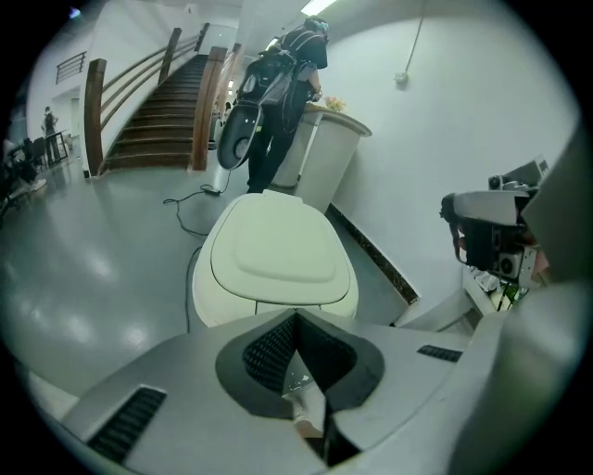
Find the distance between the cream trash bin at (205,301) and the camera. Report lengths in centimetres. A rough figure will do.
The depth is 11 cm.

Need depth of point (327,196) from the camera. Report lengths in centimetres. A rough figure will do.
I'd say 103 cm.

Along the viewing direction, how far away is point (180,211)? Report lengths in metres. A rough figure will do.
Maybe 0.75 m.

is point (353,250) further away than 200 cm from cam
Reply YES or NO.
NO.

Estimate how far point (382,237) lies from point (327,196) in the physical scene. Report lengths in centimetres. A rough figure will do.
Just about 52 cm.

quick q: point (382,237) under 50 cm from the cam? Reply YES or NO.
NO.

